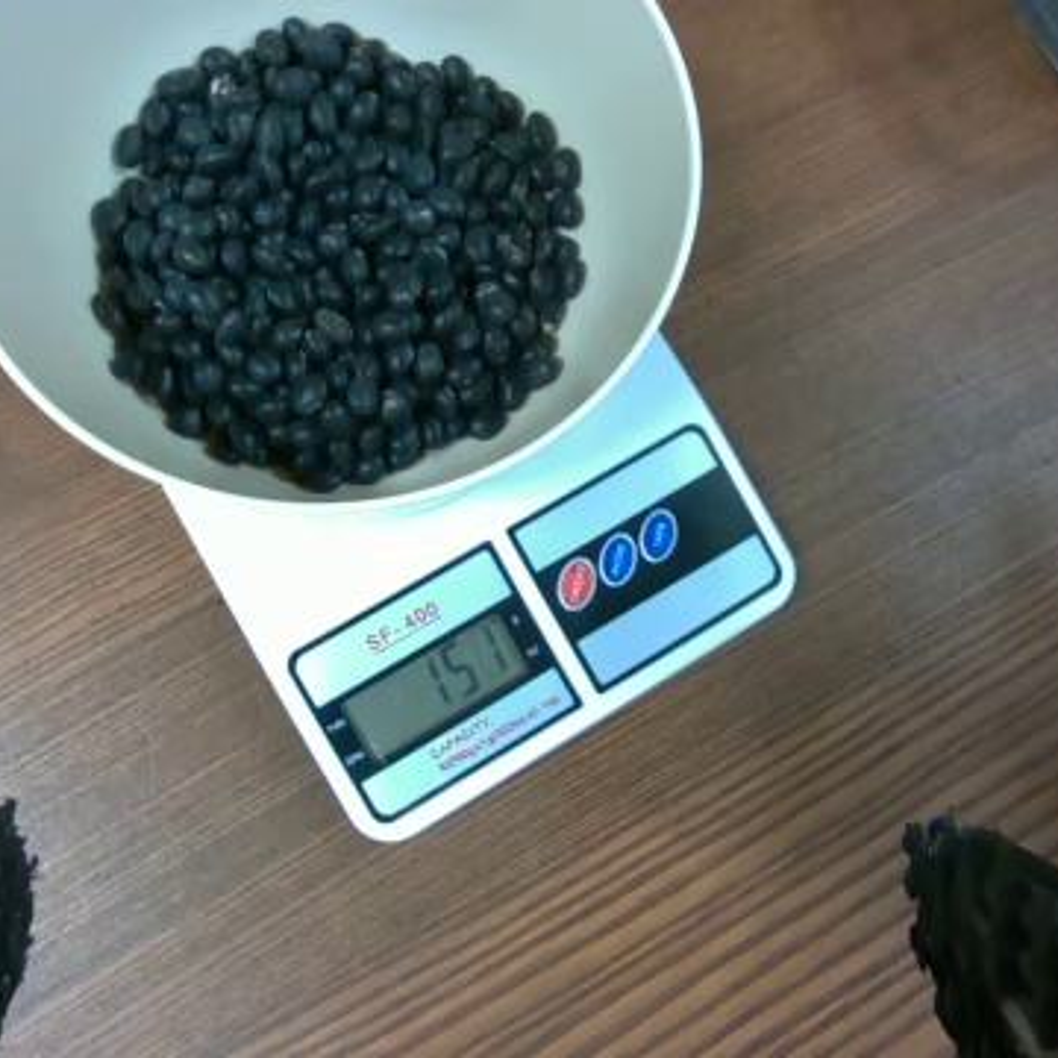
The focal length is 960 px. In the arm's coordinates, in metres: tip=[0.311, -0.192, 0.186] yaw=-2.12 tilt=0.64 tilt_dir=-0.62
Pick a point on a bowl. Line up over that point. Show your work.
Bowl: pixel (57, 63)
Going straight down, the gripper lands at: (455, 766)
Offset right in the image ≈ -0.103 m
Offset up in the image ≈ 0.169 m
Image right, in the arm's axes = (cos(yaw), sin(yaw)) = (cos(-2.12), sin(-2.12)) = (-0.522, -0.853)
Image up, in the arm's axes = (-sin(yaw), cos(yaw)) = (0.853, -0.522)
Move = offset right · image right + offset up · image up = -0.103 · (-0.522, -0.853) + 0.169 · (0.853, -0.522) = (0.198, 0.000) m
Target = tip + move = (0.311, -0.192) + (0.198, 0.000) = (0.509, -0.192) m
Length of the move = √(0.198² + 0.000²) = 0.198 m
Already lined up (within 0.02 m)? 0.198 ≥ 0.02, so no
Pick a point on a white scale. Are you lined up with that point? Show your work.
White scale: pixel (462, 627)
Going straight down, the gripper lands at: (455, 766)
Offset right in the image ≈ 0.001 m
Offset up in the image ≈ 0.039 m
Image right, in the arm's axes = (cos(yaw), sin(yaw)) = (cos(-2.12), sin(-2.12)) = (-0.522, -0.853)
Image up, in the arm's axes = (-sin(yaw), cos(yaw)) = (0.853, -0.522)
Move = offset right · image right + offset up · image up = 0.001 · (-0.522, -0.853) + 0.039 · (0.853, -0.522) = (0.033, -0.021) m
Target = tip + move = (0.311, -0.192) + (0.033, -0.021) = (0.344, -0.213) m
Length of the move = √(0.033² + (-0.021)²) = 0.039 m
Lined up (within 0.02 m)? 0.039 ≥ 0.02, so no
